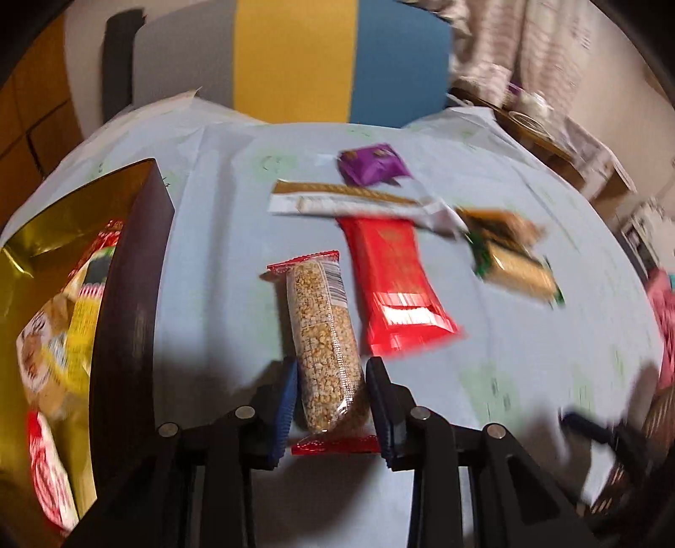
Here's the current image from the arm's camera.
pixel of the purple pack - (371, 165)
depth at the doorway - can't see any doorway
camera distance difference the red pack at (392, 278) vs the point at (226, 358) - 3 cm
